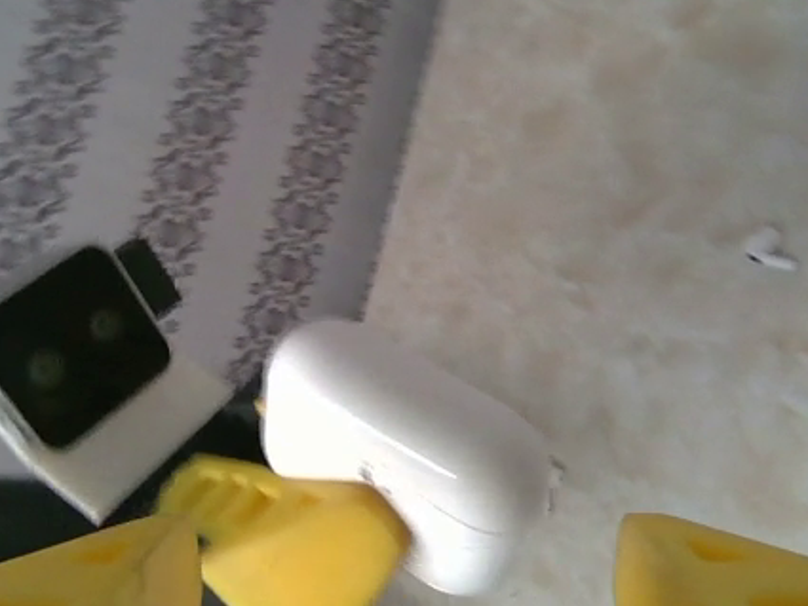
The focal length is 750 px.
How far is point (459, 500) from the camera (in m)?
0.125
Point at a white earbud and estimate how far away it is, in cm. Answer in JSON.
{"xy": [767, 249], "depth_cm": 42.5}
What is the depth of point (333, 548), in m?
0.134
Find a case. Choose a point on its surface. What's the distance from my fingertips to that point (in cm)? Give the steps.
Where the fingertips would meet: at (408, 550), depth ~ 9.3 cm
Case: at (404, 443), depth ~ 12.9 cm
Ahead = object depth - fingertip depth = 12.9 - 9.3 = 3.6 cm
Right of the fingertips ~ -0.1 cm
Down from the fingertips ~ -0.5 cm
Straight-line distance = sqrt(ahead**2 + right**2 + down**2) = sqrt(3.6**2 + (-0.1)**2 + (-0.5)**2) = 3.6 cm
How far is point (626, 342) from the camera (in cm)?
49.2
